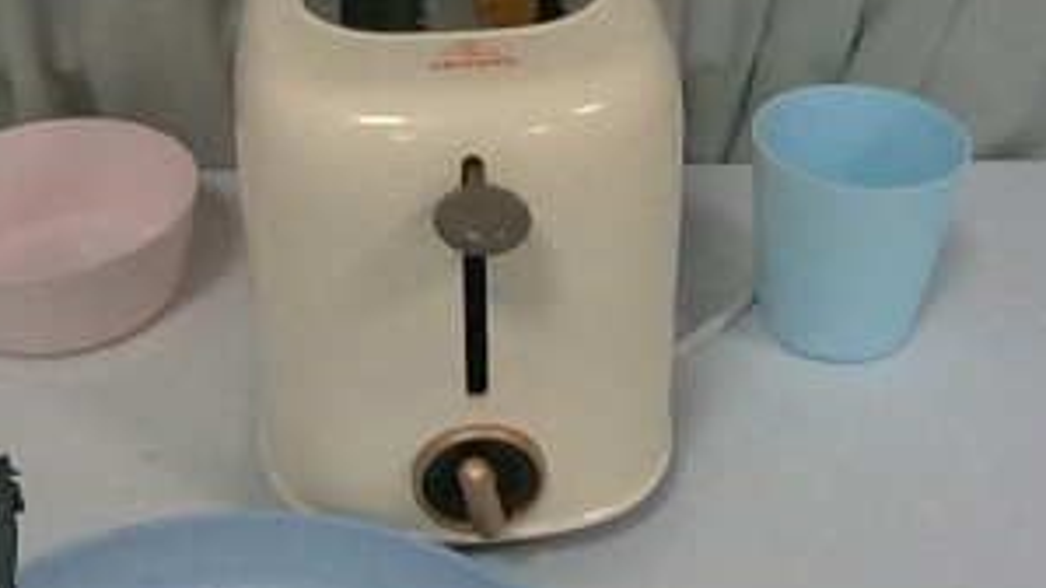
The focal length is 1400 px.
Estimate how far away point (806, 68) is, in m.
0.589
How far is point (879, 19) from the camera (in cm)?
57.5
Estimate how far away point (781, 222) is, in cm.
49.7
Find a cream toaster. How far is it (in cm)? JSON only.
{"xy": [460, 187], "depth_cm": 35.5}
